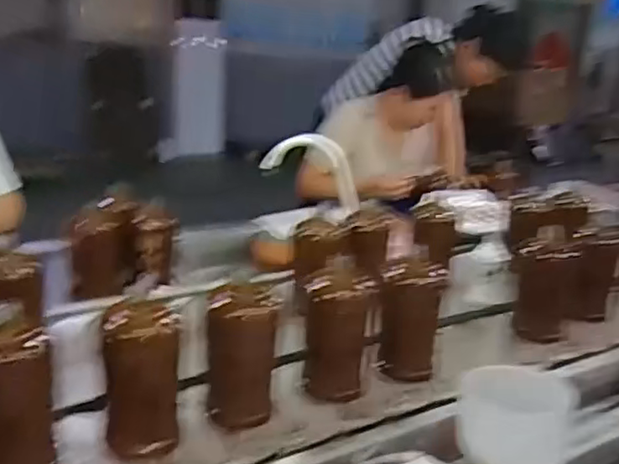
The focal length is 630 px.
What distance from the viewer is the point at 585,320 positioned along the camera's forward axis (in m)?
1.047

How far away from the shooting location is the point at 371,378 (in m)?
0.853

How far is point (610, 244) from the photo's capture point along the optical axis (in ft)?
3.418

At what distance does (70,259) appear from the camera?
42.63 inches

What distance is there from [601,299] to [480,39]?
119.1 cm

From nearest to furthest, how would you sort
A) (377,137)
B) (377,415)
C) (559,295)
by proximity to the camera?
(377,415), (559,295), (377,137)

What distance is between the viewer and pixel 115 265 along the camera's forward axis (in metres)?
1.100

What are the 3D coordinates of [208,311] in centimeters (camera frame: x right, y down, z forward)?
(-11.3, 9.0, 70.9)

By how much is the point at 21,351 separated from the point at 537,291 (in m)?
0.771

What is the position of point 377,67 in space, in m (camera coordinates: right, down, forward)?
(0.212, -0.517, 1.982)

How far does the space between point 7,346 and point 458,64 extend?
1765 millimetres

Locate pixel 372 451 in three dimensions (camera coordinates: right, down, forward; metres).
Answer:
(0.069, 0.239, 0.690)

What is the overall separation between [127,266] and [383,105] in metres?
0.894

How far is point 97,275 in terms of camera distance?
1095mm

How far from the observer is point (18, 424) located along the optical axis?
1.913 ft

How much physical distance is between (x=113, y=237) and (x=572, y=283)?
0.771m

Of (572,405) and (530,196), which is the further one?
(530,196)

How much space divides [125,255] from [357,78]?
1186mm

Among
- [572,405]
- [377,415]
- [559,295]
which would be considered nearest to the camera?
[572,405]

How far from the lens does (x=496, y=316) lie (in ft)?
3.447

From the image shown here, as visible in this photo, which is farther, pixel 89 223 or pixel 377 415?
pixel 89 223

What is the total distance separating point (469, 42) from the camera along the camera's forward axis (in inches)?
79.45
